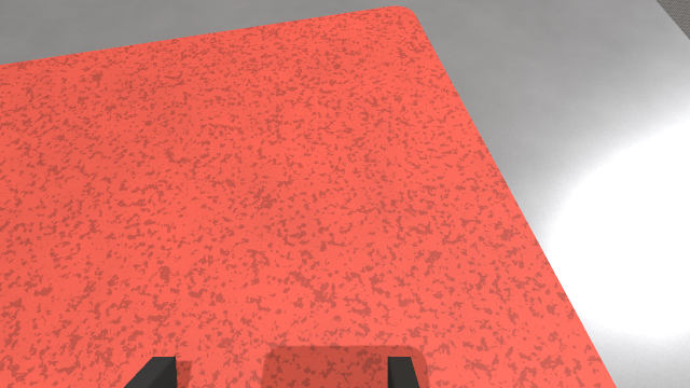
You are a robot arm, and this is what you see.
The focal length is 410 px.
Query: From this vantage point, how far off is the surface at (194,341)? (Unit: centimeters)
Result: I'd estimate 13.7 cm.
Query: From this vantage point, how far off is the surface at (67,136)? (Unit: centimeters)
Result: I'd estimate 19.1 cm.
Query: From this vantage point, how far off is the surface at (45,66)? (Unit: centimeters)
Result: I'd estimate 22.1 cm.
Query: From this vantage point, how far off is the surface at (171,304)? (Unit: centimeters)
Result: I'd estimate 14.4 cm.
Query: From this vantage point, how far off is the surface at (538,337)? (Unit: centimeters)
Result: I'd estimate 13.4 cm.
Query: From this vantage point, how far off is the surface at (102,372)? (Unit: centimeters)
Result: I'd estimate 13.2 cm.
